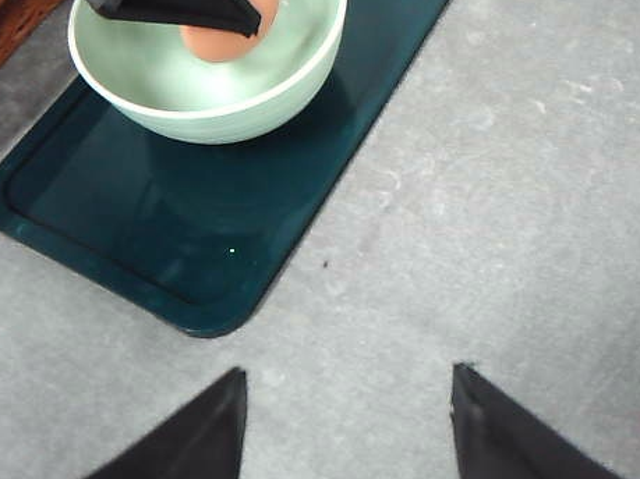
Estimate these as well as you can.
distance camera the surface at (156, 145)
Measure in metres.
About 0.343m from the camera.

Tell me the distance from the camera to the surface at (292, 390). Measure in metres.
Somewhere near 0.282m.

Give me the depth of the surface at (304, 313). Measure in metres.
Roughly 0.297m.

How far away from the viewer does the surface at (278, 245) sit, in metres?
Depth: 0.306m.

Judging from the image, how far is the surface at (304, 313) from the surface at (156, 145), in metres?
The distance is about 0.126m.

